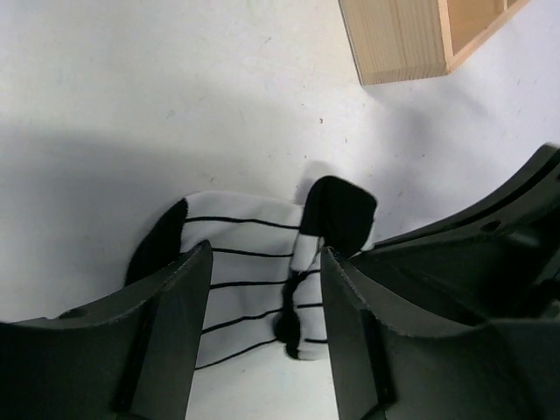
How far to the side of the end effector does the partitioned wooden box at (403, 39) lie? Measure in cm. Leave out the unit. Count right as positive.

6.9

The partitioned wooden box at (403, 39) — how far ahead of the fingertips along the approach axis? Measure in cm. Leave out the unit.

10.0

